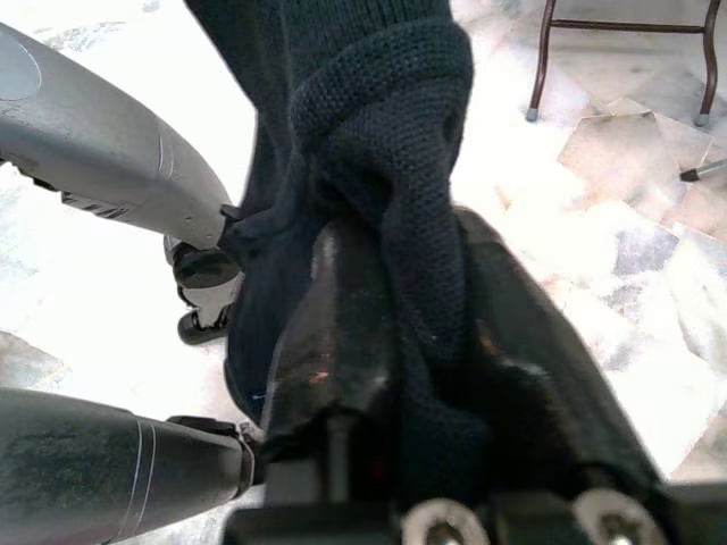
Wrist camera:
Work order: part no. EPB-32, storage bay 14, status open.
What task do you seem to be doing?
You seem to be holding up a piece of dark clothing or cloth, perhaps to move or fold it.
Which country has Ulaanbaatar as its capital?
Mongolia
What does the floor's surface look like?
It is a pale, glossy floor with a marble-like pattern of irregular angular patches.
Please identify which of the dark knit cloth at (392, 135) and the point at (550, 92) is nearest the camera.
dark knit cloth at (392, 135)
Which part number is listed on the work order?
The part number listed is EPB-32.
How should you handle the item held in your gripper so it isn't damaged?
Keep a gentle but steady grip and avoid pulling hard, since the knit could stretch or snag.
